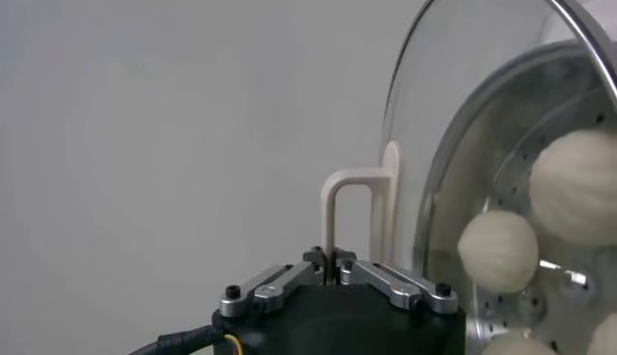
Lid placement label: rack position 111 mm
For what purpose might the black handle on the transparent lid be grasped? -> The handle on the transparent lid is white rather than black, and it might be grasped to lift or move the lid.
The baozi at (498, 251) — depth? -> 286 millimeters
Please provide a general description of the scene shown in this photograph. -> A black gripper with metal fingers is positioned at the bottom of the view, at a white handle attached to a clear lid. To the right, a perforated metal steamer holds several pale, rounded buns. The background on the left is a plain grey surface.
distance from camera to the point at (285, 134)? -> 547 millimeters
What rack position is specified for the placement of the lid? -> The specified rack position is 111 mm.
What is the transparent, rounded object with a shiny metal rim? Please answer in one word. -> Lid
